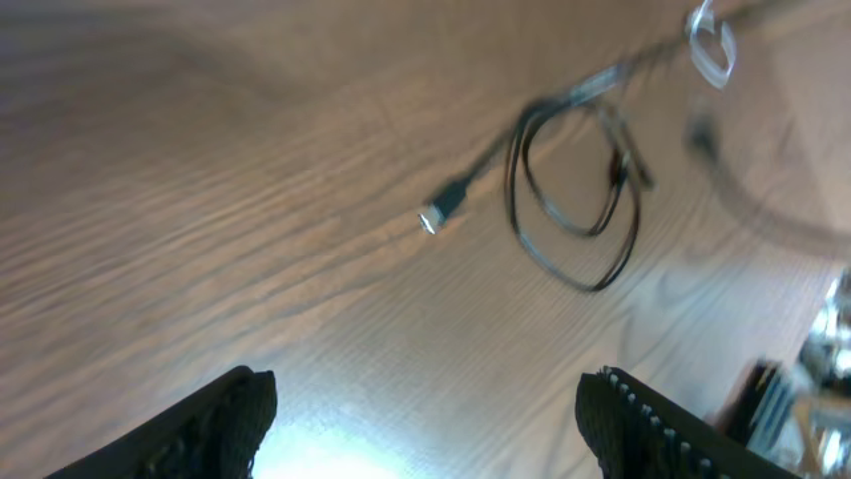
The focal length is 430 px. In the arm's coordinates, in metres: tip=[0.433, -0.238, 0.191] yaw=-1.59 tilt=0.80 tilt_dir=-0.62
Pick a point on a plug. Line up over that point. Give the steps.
Plug: pixel (446, 208)
Where the gripper would land: (265, 343)
Offset right in the image ≈ 0.126 m
Offset up in the image ≈ 0.099 m
Image right, in the arm's axes = (cos(yaw), sin(yaw)) = (cos(-1.59), sin(-1.59)) = (-0.019, -1.000)
Image up, in the arm's axes = (-sin(yaw), cos(yaw)) = (1.000, -0.019)
Move = offset right · image right + offset up · image up = 0.126 · (-0.019, -1.000) + 0.099 · (1.000, -0.019) = (0.097, -0.128) m
Target = tip + move = (0.433, -0.238) + (0.097, -0.128) = (0.530, -0.366) m
Length of the move = √(0.097² + (-0.128)²) = 0.161 m
Lined up before the move (within 0.02 m)? 0.161 ≥ 0.02, so no
